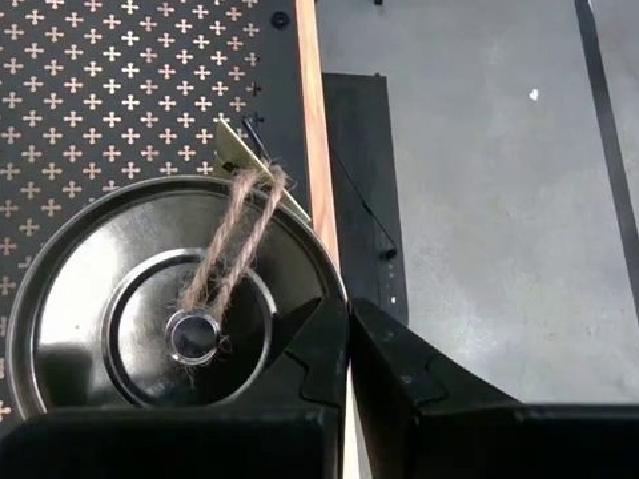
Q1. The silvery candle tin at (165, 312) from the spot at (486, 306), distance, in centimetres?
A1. 127.1 cm

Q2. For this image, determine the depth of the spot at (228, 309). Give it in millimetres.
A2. 126 mm

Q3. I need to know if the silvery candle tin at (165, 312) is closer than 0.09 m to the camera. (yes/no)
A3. no

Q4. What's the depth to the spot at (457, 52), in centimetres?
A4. 137.3 cm

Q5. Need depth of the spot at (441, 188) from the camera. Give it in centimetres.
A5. 128.7 cm

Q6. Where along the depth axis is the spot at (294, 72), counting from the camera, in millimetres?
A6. 344 mm

